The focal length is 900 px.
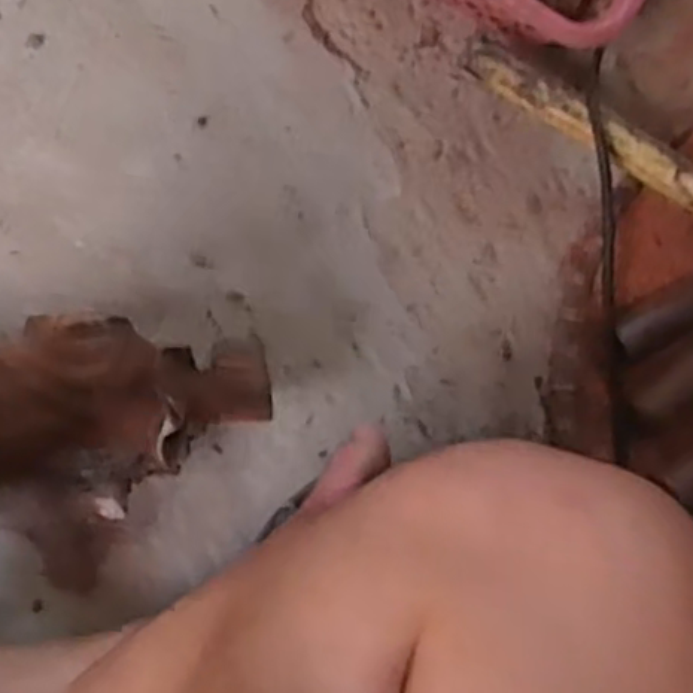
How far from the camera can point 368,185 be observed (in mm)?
593

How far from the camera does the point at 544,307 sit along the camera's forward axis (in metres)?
0.613

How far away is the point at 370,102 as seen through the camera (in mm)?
594

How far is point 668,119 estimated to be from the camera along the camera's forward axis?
62.3 cm

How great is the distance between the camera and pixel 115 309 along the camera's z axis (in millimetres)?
543

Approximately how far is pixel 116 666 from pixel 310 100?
14.00 inches

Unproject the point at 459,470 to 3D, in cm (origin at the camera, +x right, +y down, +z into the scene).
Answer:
(4.4, 4.9, 39.9)

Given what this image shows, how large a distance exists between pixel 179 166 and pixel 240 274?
80 mm

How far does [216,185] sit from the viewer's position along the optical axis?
563mm

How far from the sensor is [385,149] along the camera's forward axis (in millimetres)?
596

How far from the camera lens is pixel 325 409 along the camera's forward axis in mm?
575

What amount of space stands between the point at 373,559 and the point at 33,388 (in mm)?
200

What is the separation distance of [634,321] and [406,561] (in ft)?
0.986

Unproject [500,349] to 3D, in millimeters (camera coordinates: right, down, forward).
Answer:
(93, -1, 606)

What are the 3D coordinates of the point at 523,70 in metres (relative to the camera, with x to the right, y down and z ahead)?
(0.103, -0.167, 0.552)

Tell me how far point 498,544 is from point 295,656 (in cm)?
8.8

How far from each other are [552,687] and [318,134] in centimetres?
35.6

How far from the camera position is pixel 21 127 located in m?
0.533
